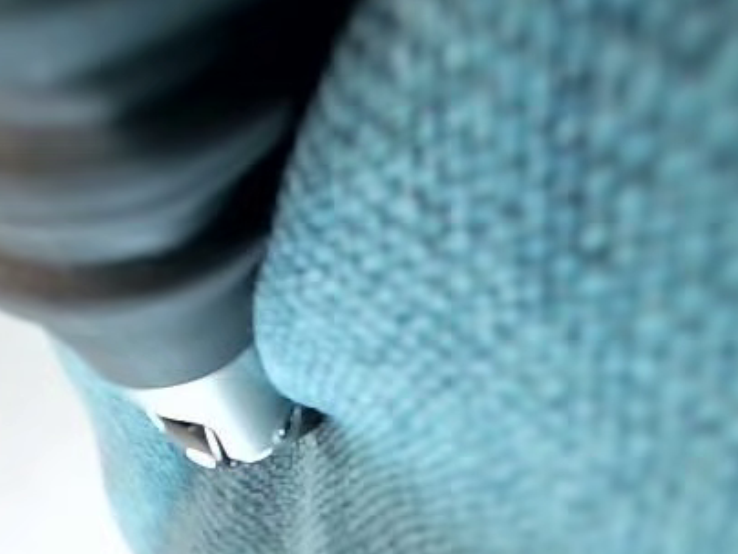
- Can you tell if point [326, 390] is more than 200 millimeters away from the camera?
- no
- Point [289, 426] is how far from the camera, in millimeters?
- roughly 86 millimeters
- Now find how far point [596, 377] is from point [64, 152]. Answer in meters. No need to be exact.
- roughly 0.06 meters
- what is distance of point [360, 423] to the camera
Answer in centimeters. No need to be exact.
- roughly 8 centimeters
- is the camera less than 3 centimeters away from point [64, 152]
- no
